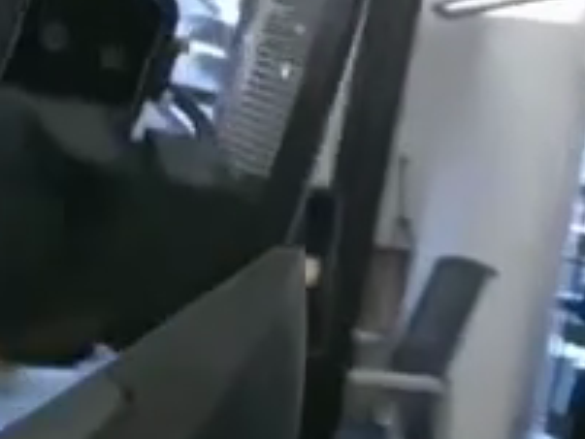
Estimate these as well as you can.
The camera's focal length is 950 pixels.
Query: Find the depth of the surface at [440, 347]. Report lengths in m. Use a full sentence.
Result: From the viewpoint of this photo, the surface at [440, 347] is 2.85 m away.
Query: Does the camera see the surface at [330, 254] from a shorter distance than the surface at [132, 178]? (yes/no)
Result: No
Query: Relative to the surface at [27, 21], how far back does the surface at [472, 202] sit, in m? Use a full sentence.
Result: The depth offset of the surface at [472, 202] relative to the surface at [27, 21] is 4.27 m.
